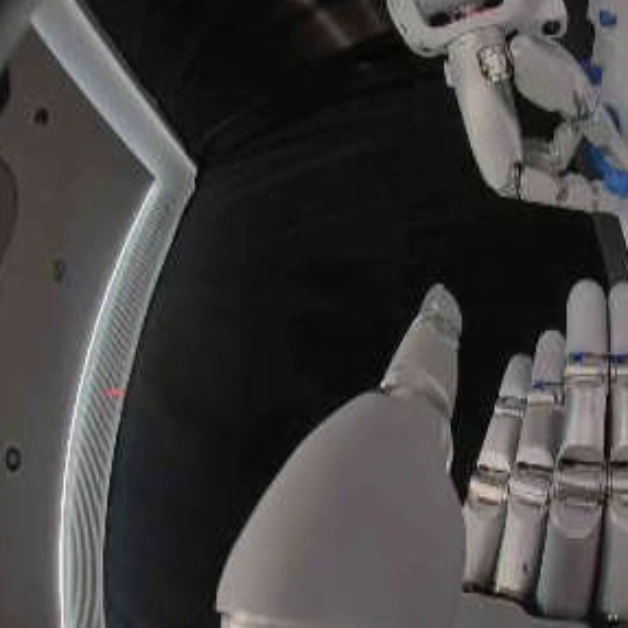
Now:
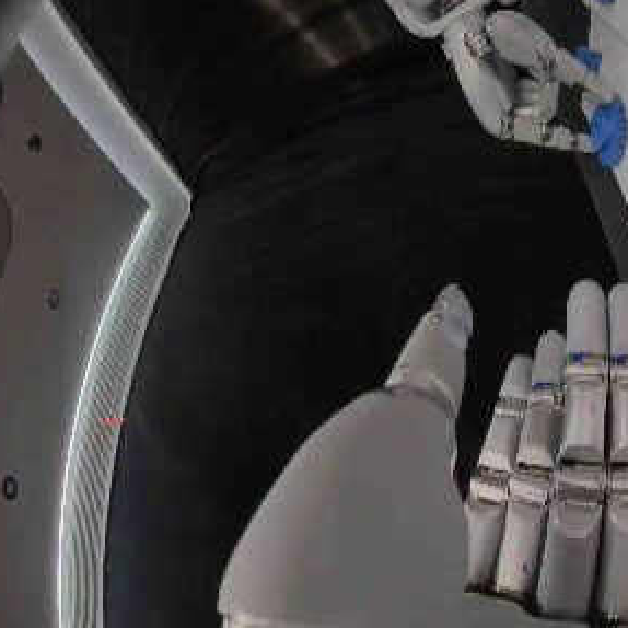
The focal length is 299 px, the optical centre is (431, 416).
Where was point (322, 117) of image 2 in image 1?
[329, 98]
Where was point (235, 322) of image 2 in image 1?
[238, 300]
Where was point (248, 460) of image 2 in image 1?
[250, 435]
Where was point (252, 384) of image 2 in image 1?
[255, 361]
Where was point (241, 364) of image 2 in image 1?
[245, 341]
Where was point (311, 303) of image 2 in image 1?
[315, 284]
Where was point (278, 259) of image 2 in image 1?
[283, 239]
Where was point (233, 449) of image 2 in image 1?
[235, 424]
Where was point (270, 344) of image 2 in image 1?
[273, 323]
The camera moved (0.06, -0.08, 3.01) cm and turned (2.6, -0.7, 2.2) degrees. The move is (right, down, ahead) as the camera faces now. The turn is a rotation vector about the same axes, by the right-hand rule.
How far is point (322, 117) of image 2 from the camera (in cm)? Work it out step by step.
In image 1: (329, 98)
Lens distortion: too large to triangulate
Depth: about 113.9 cm
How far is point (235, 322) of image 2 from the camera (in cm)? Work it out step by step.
In image 1: (238, 300)
Lens distortion: too large to triangulate
Depth: about 84.0 cm
